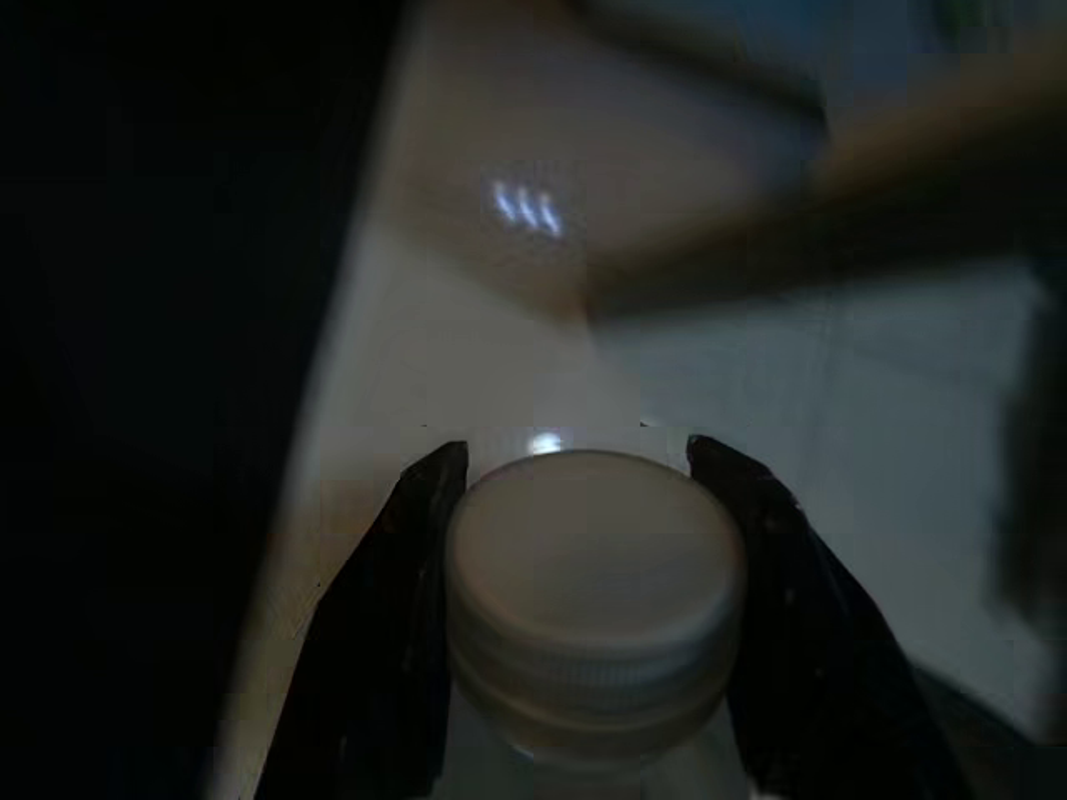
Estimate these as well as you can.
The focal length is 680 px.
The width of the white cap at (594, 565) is 3.1 cm.
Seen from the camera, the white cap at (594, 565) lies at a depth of 7.4 cm.
